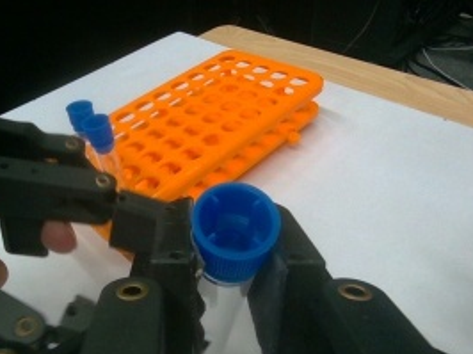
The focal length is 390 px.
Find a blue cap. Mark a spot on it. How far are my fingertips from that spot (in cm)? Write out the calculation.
Where the fingertips would meet: at (213, 233), depth ≈ 11.2 cm
Blue cap: at (237, 216), depth ≈ 8.5 cm
Ahead = object depth - fingertip depth = 8.5 - 11.2 = -2.7 cm
Right of the fingertips ≈ 0.3 cm
Down from the fingertips ≈ -0.5 cm
Straight-line distance = sqrt(ahead^2 + right^2 + down^2) = sqrt((-2.7)^2 + 0.3^2 + (-0.5)^2) = 2.8 cm
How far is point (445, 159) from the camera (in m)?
0.32
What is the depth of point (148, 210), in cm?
14.2
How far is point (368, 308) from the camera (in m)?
0.07
